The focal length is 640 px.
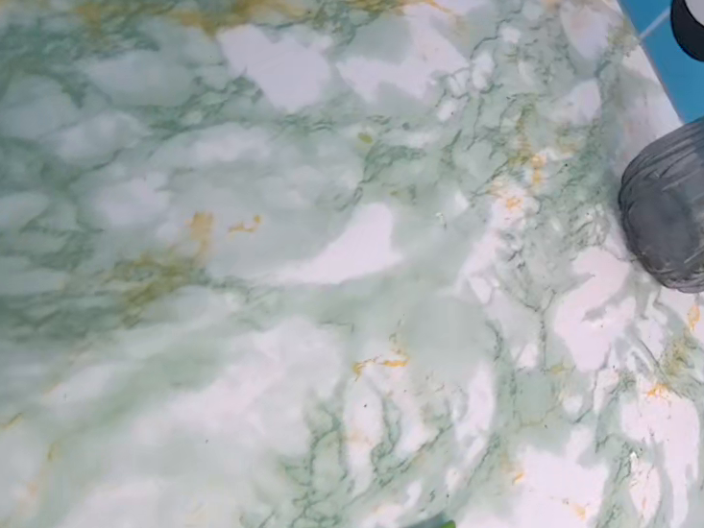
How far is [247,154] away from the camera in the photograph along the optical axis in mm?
324

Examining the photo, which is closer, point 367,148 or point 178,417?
point 178,417

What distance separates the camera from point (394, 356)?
311 mm

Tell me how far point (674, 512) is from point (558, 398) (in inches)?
4.08

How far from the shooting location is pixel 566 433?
332 mm

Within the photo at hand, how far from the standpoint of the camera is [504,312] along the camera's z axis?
0.35m

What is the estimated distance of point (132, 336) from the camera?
0.28 metres

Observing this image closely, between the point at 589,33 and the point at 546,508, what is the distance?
0.34m

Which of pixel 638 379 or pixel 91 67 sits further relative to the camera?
pixel 638 379

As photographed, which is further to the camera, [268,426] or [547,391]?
[547,391]

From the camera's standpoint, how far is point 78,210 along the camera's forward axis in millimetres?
287

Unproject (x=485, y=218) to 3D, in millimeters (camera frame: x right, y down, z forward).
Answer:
(76, -25, 368)

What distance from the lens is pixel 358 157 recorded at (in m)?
0.35

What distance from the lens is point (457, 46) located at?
410 mm

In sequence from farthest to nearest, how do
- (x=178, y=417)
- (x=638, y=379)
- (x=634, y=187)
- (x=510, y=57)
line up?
(x=510, y=57) → (x=634, y=187) → (x=638, y=379) → (x=178, y=417)

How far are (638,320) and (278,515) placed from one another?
0.25m

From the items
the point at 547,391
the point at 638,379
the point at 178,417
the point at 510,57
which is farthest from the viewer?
the point at 510,57

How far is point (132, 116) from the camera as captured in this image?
311 mm

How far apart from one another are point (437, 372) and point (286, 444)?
7.7cm

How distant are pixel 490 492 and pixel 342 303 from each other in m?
0.11

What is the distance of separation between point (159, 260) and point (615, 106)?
1.100 ft

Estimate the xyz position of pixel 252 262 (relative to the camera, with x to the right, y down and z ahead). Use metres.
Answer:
(-0.036, 0.000, 0.304)

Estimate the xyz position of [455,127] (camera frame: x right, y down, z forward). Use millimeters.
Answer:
(62, -75, 385)
